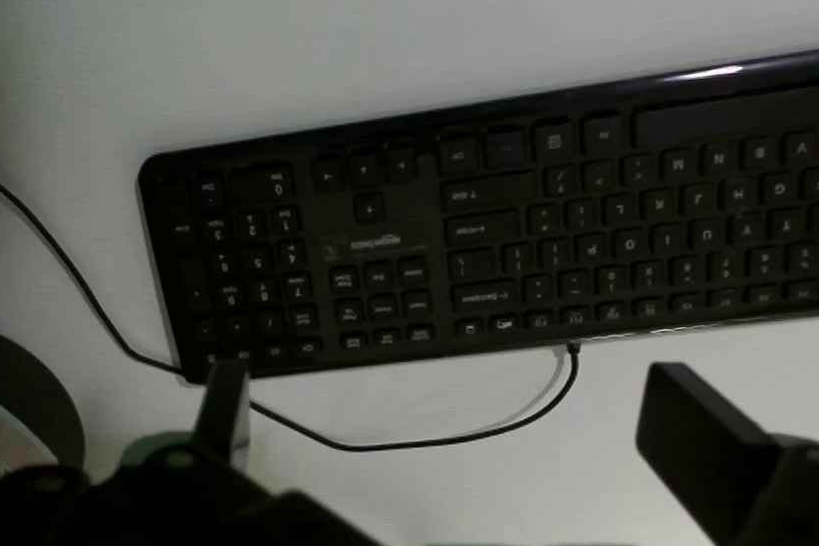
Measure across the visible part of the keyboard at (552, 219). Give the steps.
True size ≈ 13.2 cm
Endpoints: (534, 95), (571, 338)
Size in pixels = √((571 - 534)² + (338 - 95)²) = 246 px
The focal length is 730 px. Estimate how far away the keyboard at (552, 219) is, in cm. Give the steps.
Depth = focal length · true size / size in pixels = 730 · 13.2 / 246 = 39.2 cm
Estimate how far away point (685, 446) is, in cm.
14.2
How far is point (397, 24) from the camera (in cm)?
36.2
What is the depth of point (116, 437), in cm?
48.7
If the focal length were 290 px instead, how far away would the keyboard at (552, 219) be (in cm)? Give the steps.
Depth = focal length · true size / size in pixels = 290 · 13.2 / 246 = 15.6 cm
